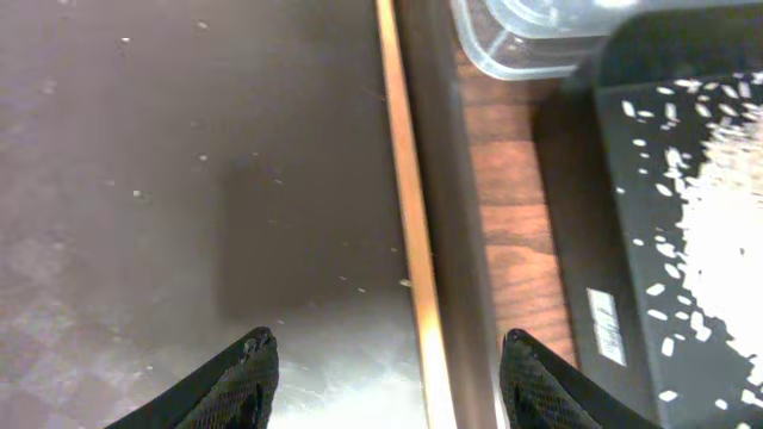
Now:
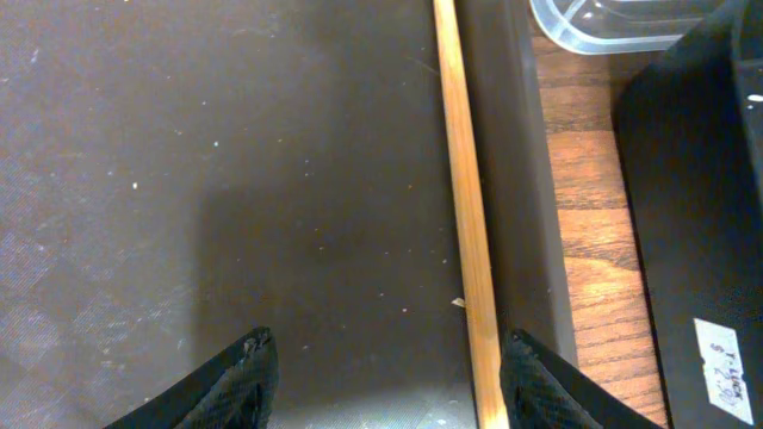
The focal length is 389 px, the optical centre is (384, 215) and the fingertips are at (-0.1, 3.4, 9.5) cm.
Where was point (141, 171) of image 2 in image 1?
[140, 180]
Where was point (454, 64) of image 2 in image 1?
[397, 92]
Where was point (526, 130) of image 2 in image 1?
[455, 148]
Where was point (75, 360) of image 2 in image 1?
[90, 337]
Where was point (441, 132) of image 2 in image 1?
[388, 148]
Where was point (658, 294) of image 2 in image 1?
[568, 274]
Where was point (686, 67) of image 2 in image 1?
[573, 97]
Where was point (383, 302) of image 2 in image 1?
[344, 283]
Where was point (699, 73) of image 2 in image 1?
[578, 102]
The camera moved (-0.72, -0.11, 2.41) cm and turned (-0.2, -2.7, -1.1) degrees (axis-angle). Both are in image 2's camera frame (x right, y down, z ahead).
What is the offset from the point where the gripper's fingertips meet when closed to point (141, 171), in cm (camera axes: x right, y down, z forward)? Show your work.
In image 1: (140, 180)
Lens distortion: small
Corrected for the turn = (140, 180) rotated by (0.2, 2.7, 1.1) degrees = (165, 175)
Disparity in x = 165 − 141 = 24 px
Pixels from centre = 165 − 384 = -219 px
Depth = (focal length × move right − pixels from centre × move ahead) ÷ disparity = (389 × (-0.72) − (-219) × 2.41) ÷ 24 = (-280.08 − (-527.79)) ÷ 24 = 247.71 ÷ 24 = 10.3 cm
Right of the camera = (x − centre x) × depth ÷ focal length = (141 − 384) × 10.3 ÷ 389 = -6.4 cm
Down from the camera = (y − centre y) × depth ÷ focal length = (171 − 215) × 10.3 ÷ 389 = -1.2 cm
From the fingertips = (right, down, depth) − fingertips = (-6.4, -1.2, 10.3) − (-0.1, 3.4, 9.5) = (-6.3, -4.6, 0.8) cm
Between the fingers? no
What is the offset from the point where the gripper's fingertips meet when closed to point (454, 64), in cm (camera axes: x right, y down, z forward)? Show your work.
In image 1: (397, 92)
Lens distortion: small
Corrected for the turn = (397, 92) rotated by (0.2, 2.7, 1.1) degrees = (418, 91)
Disparity in x = 418 − 454 = -36 px
Pixels from centre = 418 − 384 = 34 px
Depth = (focal length × move right − pixels from centre × move ahead) ÷ disparity = (389 × (-0.72) − 34 × 2.41) ÷ (-36) = (-280.08 − 81.94) ÷ (-36) = -362.02 ÷ (-36) = 10.1 cm
Right of the camera = (x − centre x) × depth ÷ focal length = (454 − 384) × 10.1 ÷ 389 = 1.8 cm
Down from the camera = (y − centre y) × depth ÷ focal length = (64 − 215) × 10.1 ÷ 389 = -3.9 cm
From the fingertips = (right, down, depth) − fingertips = (1.8, -3.9, 10.1) − (-0.1, 3.4, 9.5) = (1.9, -7.3, 0.6) cm
Between the fingers? no
